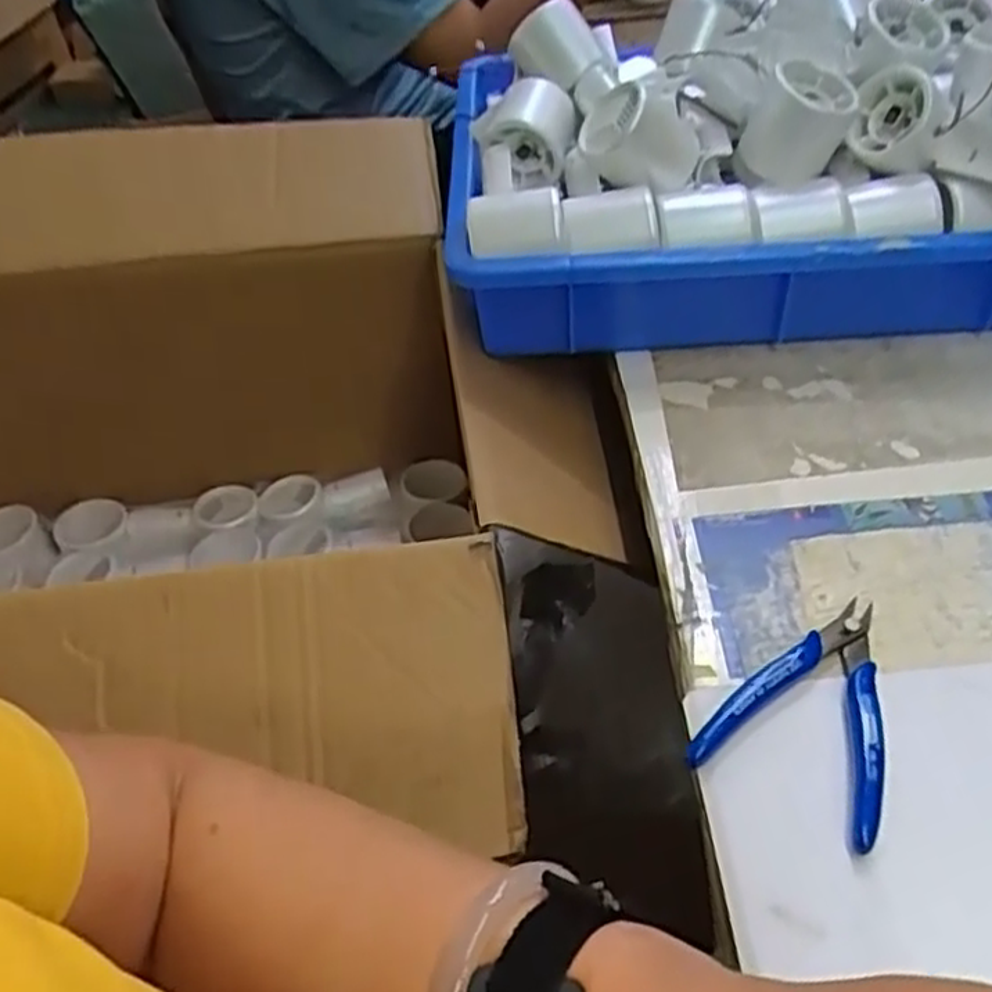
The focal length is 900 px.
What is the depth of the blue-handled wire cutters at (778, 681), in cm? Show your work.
Opposite edges: (856, 597), (856, 855)
True span ≈ 11.5 cm
Span in the image = 855 - 597 = 258 px
Depth = focal length × true span / span in the image = 900 × 11.5 / 258 = 40.1 cm
